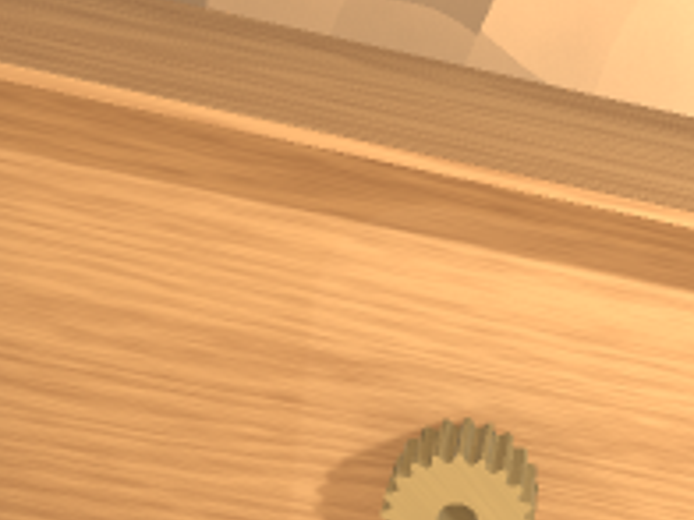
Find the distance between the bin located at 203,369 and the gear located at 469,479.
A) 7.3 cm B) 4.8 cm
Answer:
A
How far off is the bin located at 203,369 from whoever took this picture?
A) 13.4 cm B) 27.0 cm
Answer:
B
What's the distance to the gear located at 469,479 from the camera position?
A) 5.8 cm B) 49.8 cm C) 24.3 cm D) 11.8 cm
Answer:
C
